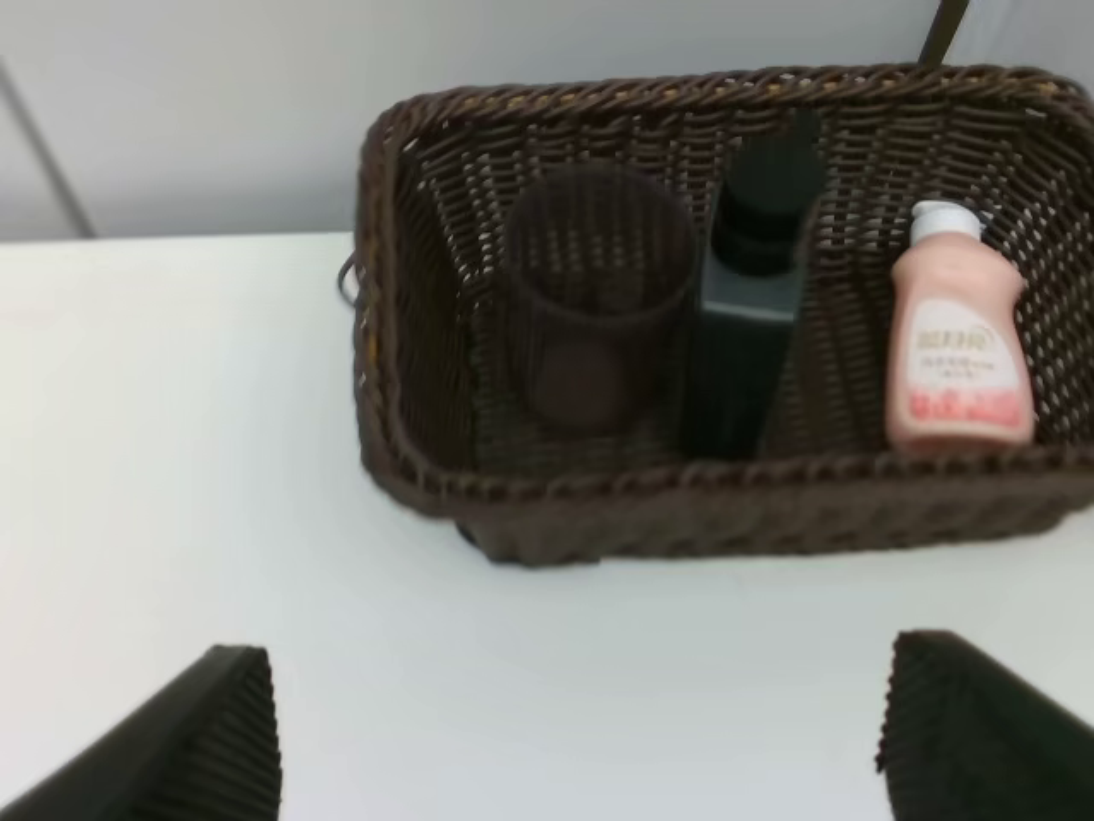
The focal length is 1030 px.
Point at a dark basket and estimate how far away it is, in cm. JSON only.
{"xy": [988, 137], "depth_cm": 43.7}
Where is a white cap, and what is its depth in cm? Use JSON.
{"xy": [932, 214], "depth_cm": 45.7}
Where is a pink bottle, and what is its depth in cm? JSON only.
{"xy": [959, 397], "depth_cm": 39.7}
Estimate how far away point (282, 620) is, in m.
0.397
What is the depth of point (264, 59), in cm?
45.0
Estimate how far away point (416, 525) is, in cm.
42.0
